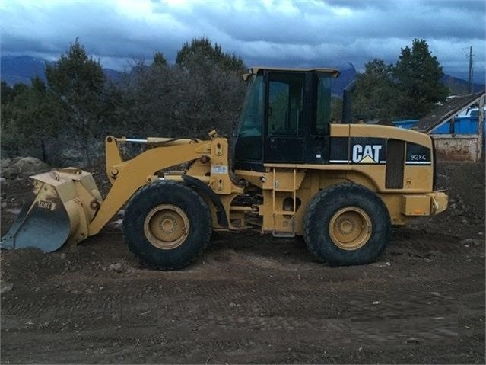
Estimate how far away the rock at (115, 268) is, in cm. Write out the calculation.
Edge pixels: (108, 267), (123, 267)
True span ≈ 19.6 cm
Span in the image = 123 − 108 = 15 px
Focal length ≈ 540 px
Distance = focal length × true span / span in the image = 540 × 19.6 / 15 = 705.6 cm
